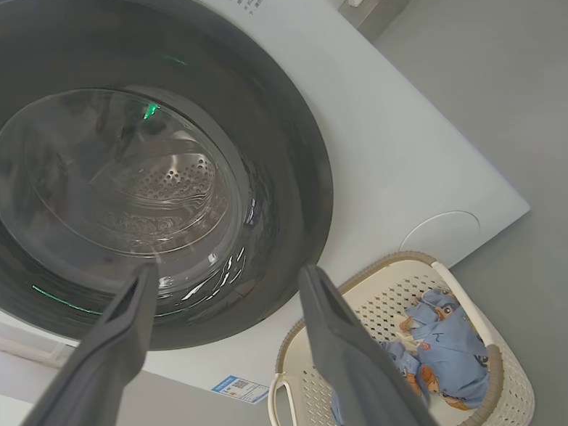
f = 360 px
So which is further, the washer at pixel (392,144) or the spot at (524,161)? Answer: The spot at (524,161).
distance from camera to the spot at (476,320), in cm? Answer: 37.5 cm.
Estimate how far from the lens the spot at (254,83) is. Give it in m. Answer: 0.320 m.
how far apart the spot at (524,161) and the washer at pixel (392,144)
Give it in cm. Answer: 29.5 cm.
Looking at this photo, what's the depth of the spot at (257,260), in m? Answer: 0.456 m.
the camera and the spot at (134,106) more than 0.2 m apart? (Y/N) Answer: Y.
